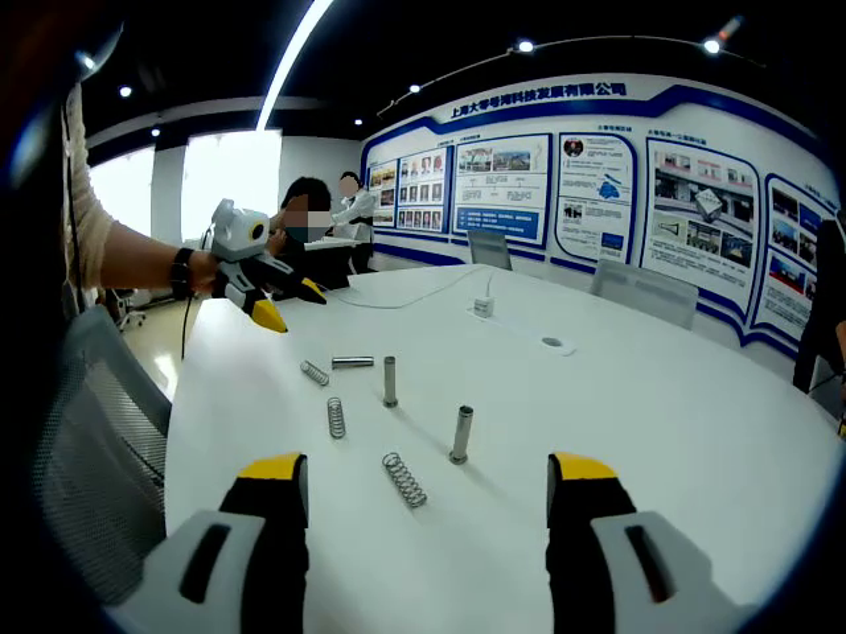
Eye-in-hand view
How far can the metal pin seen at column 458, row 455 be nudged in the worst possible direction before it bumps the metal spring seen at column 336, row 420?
0.103 metres
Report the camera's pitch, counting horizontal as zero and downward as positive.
20 deg
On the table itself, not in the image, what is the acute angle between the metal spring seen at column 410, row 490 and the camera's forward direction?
31 deg
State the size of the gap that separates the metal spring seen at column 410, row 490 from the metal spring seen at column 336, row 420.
0.049 metres
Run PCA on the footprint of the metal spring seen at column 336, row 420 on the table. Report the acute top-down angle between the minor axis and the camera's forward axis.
70 deg
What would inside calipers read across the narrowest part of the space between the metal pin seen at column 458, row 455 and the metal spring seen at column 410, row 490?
0.041 metres
